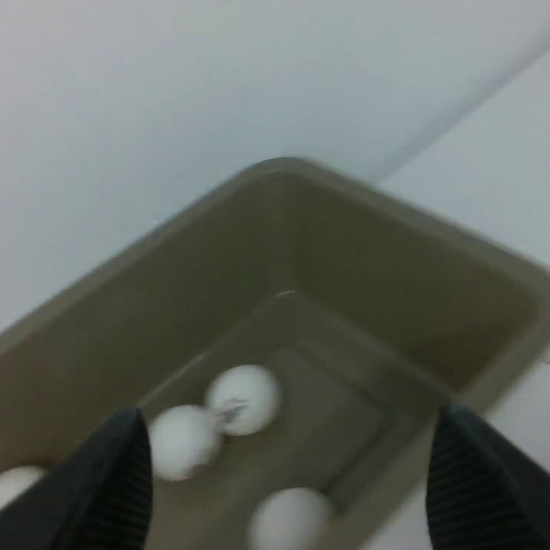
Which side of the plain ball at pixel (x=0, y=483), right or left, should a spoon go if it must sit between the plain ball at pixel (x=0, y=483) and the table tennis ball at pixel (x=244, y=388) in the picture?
Right
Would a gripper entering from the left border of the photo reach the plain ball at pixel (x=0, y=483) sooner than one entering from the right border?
Yes
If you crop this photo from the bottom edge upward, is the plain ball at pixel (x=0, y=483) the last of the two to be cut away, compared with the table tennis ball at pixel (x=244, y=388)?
No
